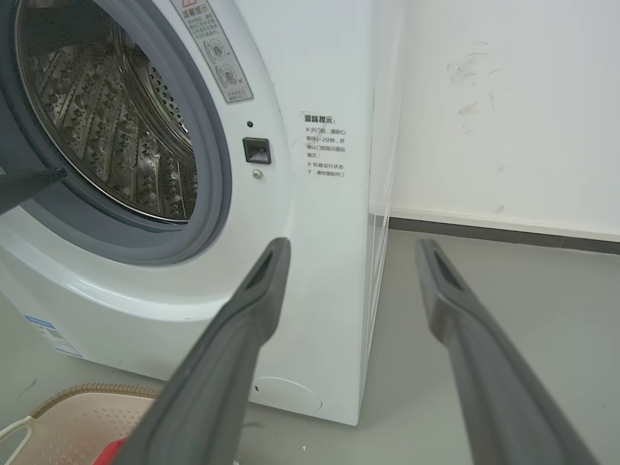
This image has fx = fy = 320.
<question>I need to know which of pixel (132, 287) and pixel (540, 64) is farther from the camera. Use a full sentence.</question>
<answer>Comparing pixel (540, 64) and pixel (132, 287), the more distant object is pixel (540, 64).</answer>
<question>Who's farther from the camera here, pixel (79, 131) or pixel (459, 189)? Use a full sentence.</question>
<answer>Between pixel (79, 131) and pixel (459, 189), the object deeper in the scene is pixel (459, 189).</answer>
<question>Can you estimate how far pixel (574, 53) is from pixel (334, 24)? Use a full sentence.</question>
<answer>In the real scene, pixel (334, 24) and pixel (574, 53) are separated by 27.5 inches, point to point.</answer>
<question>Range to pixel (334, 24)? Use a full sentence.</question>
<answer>By my estimate, pixel (334, 24) is 7.3 inches from the camera.</answer>
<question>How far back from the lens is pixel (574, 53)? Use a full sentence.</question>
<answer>The photo places pixel (574, 53) at a depth of 22.6 inches.</answer>
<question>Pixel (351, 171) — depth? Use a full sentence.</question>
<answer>In camera coordinates, pixel (351, 171) has a depth of 9.4 inches.</answer>
